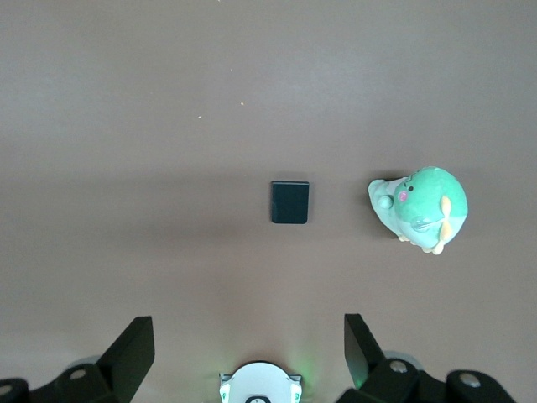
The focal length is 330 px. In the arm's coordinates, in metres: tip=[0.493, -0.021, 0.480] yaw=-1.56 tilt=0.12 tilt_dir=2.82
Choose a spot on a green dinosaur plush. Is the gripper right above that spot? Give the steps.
Green dinosaur plush: at (419, 209)
Spot straight below the gripper: (271, 177)
Gap right in the picture: about 0.220 m
Gap up in the picture: about -0.024 m
Picture right, in the arm's axes = (cos(yaw), sin(yaw)) = (cos(-1.56), sin(-1.56)) = (0.011, -1.000)
Picture up, in the arm's axes = (-sin(yaw), cos(yaw)) = (1.000, 0.011)
Move = gap right * picture right + gap up * picture up = 0.220 * (0.011, -1.000) + (-0.024) * (1.000, 0.011) = (-0.022, -0.220) m
Goal = tip + move = (0.493, -0.021) + (-0.022, -0.220) = (0.471, -0.241) m
Length of the move = sqrt((-0.022)^2 + (-0.220)^2) = 0.221 m
Lined up (within 0.02 m)? 0.221 >= 0.02, so no
